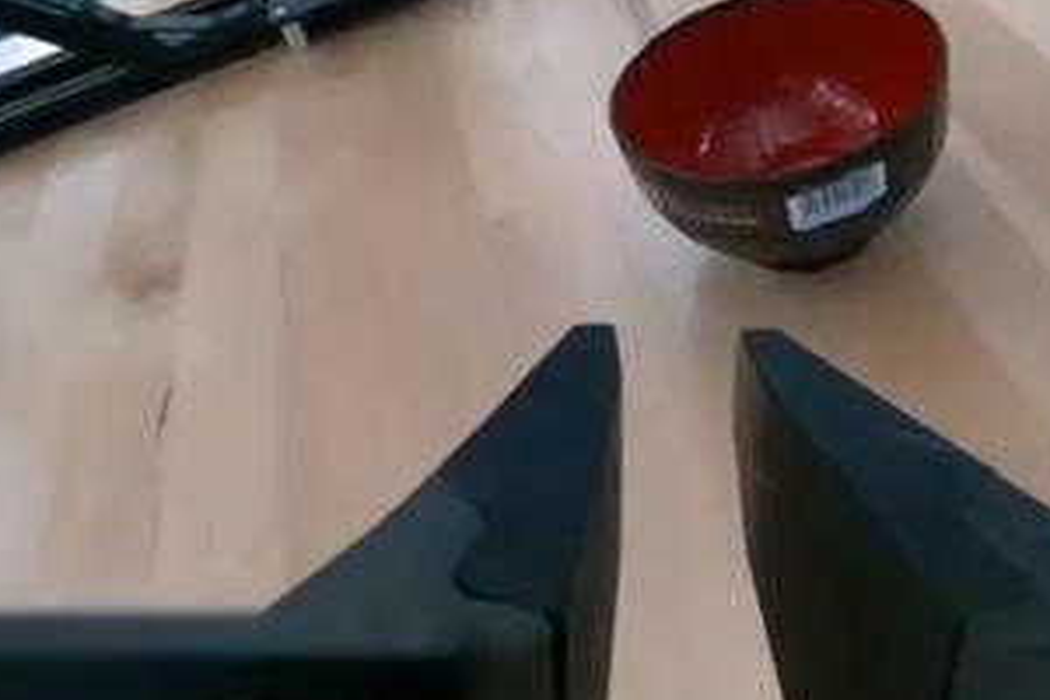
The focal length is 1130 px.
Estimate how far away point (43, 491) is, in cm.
43.1
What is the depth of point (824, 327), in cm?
38.1
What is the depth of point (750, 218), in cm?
35.6
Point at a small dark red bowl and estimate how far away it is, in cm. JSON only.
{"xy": [778, 99], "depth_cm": 42.6}
